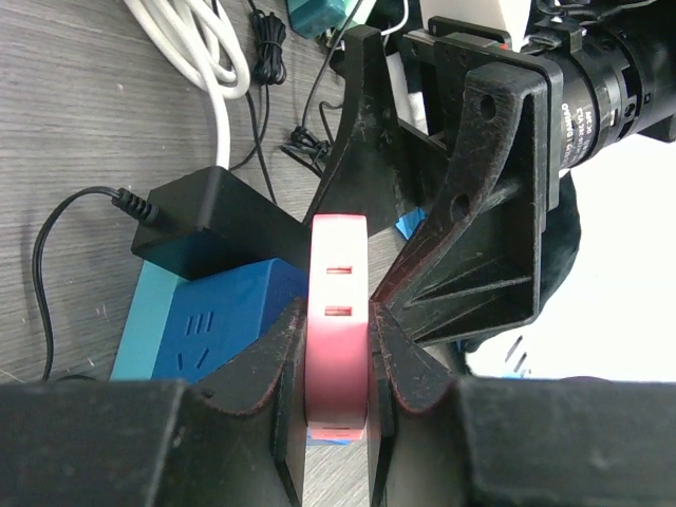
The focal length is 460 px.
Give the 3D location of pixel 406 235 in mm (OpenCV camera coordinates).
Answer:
(68, -18, 452)

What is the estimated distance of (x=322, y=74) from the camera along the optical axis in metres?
0.390

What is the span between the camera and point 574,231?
0.452 metres

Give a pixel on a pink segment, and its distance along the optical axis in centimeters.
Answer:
[337,286], 12.3 centimeters

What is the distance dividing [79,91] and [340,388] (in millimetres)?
191

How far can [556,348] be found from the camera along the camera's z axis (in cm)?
72.9

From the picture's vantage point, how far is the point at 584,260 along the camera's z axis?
686mm

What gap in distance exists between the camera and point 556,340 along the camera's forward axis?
0.727 meters

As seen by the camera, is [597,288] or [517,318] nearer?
[517,318]

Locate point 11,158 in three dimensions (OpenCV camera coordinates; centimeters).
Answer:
(-13.2, -3.8, 18.5)

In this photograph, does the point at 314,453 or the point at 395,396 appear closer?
the point at 395,396

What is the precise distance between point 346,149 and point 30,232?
0.459 ft

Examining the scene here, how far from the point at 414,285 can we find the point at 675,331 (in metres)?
0.664

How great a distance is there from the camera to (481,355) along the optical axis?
1.583ft

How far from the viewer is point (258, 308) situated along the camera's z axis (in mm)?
157

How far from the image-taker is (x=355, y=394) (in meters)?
0.117

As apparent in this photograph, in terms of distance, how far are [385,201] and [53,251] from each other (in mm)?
156
